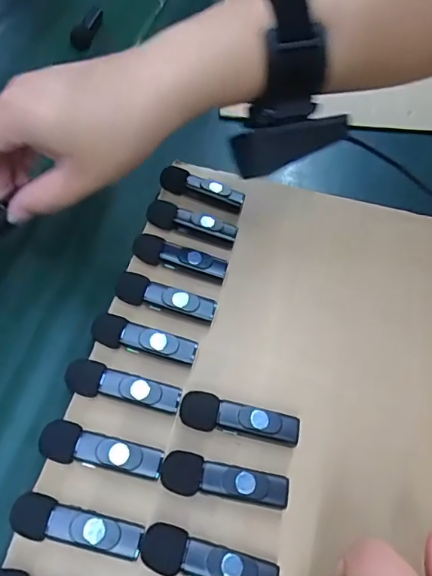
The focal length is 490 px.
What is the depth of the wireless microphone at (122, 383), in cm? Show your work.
Edges: (66, 371), (178, 407)
Real size across the line of sight ≈ 6.7 cm
Size in the image = √((178 - 66)² + (407 - 371)²) = 118 px
Depth = focal length × real size / size in the image = 490 × 6.7 / 118 = 27.8 cm
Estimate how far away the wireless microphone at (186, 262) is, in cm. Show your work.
Edges: (133, 244), (225, 274)
Real size across the line of sight ≈ 6.5 cm
Size in the image = √((225 - 133)² + (274 - 244)²) = 97 px
Depth = focal length × real size / size in the image = 490 × 6.5 / 97 = 32.8 cm
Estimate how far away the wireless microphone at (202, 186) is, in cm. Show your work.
Edges: (161, 174), (242, 204)
Real size across the line of sight ≈ 6.5 cm
Size in the image = √((242 - 161)² + (204 - 174)²) = 86 px
Depth = focal length × real size / size in the image = 490 × 6.5 / 86 = 37.0 cm
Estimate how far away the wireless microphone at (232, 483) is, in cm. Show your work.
Edges: (160, 470), (288, 489)
Real size across the line of sight ≈ 6.7 cm
Size in the image = √((288 - 160)² + (489 - 470)²) = 129 px
Depth = focal length × real size / size in the image = 490 × 6.7 / 129 = 25.4 cm
